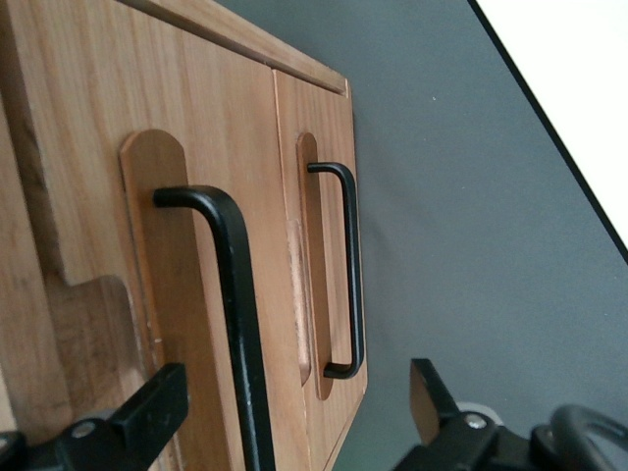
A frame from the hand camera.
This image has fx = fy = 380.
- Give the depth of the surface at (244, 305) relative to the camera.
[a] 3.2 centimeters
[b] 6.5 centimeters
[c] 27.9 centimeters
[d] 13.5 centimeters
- [d] 13.5 centimeters
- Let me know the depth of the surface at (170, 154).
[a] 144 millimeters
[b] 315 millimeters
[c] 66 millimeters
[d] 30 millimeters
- [a] 144 millimeters
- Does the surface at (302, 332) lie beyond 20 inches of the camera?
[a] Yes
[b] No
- [b] No
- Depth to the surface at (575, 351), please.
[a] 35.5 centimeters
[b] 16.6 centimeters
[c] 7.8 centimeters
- [a] 35.5 centimeters
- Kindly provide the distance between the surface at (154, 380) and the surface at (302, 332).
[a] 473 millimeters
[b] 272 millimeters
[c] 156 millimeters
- [c] 156 millimeters
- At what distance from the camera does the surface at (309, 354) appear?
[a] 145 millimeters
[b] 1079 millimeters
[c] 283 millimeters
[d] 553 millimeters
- [c] 283 millimeters
